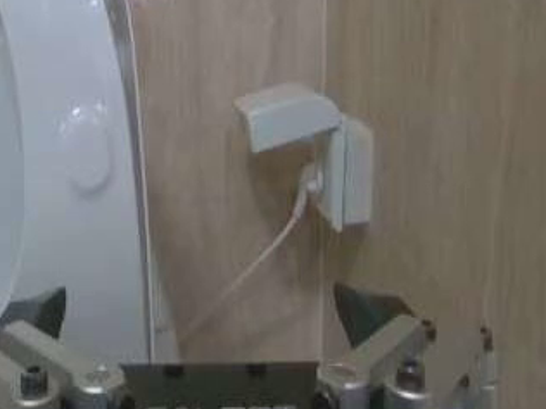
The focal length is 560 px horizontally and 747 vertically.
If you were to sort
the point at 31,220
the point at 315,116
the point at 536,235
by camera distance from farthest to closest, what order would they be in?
the point at 315,116
the point at 536,235
the point at 31,220

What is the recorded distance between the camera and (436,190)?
0.592 metres

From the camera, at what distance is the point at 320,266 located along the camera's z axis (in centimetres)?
80.4

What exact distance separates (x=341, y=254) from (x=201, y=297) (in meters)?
0.198

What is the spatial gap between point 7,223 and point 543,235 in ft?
1.391

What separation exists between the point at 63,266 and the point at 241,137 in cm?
40.9

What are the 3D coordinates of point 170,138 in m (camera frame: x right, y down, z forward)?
(-0.141, -0.067, 0.738)

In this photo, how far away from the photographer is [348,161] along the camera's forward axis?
0.704 m

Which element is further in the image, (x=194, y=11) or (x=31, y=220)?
(x=194, y=11)

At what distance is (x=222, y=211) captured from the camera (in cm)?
76.7

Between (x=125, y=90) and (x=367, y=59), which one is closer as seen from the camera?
(x=125, y=90)

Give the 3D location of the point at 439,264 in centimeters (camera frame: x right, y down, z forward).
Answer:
(16.2, 4.3, 59.7)

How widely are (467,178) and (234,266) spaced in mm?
340

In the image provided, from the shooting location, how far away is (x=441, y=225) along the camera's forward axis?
1.933ft

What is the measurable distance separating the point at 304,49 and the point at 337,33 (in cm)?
4.7

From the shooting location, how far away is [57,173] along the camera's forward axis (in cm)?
37.7

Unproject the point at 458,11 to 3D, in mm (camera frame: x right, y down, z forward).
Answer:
(169, -136, 538)

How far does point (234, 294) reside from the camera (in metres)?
0.782

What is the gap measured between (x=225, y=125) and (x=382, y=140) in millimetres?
208

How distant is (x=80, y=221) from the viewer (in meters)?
0.382

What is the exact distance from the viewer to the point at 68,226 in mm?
380

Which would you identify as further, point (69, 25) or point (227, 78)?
point (227, 78)

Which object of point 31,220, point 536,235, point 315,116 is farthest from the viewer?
point 315,116
